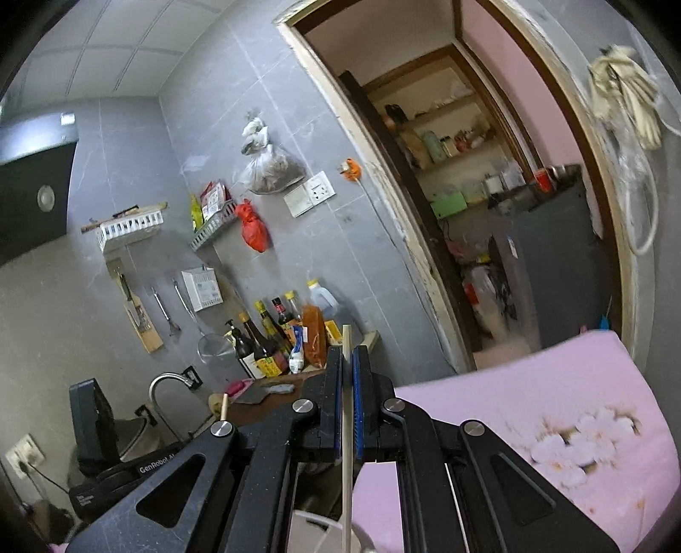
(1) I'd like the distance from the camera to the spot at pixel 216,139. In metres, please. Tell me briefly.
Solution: In camera coordinates, the spot at pixel 216,139 has a depth of 0.856 meters.
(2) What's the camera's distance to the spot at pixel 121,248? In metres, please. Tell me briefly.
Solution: The spot at pixel 121,248 lies at roughly 0.683 meters from the camera.
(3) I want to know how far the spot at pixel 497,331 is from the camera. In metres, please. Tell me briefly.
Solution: From where the picture was taken, the spot at pixel 497,331 is about 1.547 meters away.
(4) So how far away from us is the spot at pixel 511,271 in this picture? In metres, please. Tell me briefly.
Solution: Seen from the camera, the spot at pixel 511,271 lies at a depth of 1.199 meters.
